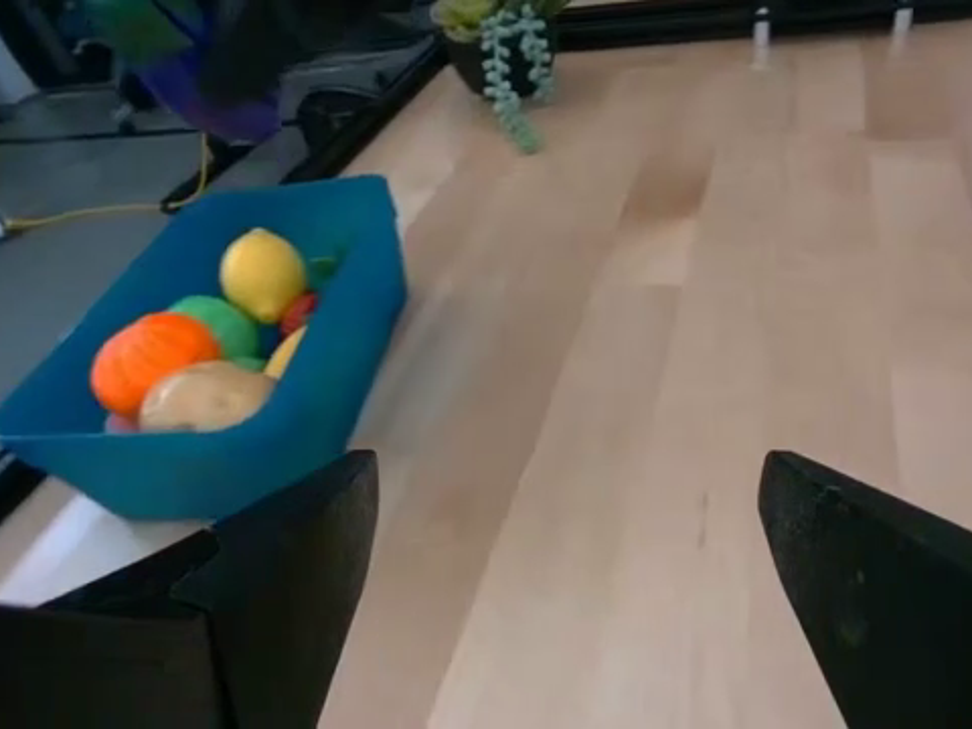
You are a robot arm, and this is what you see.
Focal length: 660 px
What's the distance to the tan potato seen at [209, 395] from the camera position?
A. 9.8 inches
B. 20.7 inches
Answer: A. 9.8 inches
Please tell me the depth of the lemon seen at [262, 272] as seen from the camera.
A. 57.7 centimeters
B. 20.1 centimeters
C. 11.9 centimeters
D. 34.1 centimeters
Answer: D. 34.1 centimeters
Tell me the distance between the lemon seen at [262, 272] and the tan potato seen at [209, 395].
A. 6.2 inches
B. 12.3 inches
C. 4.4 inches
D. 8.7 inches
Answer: C. 4.4 inches
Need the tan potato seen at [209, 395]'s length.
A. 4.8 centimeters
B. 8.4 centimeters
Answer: A. 4.8 centimeters
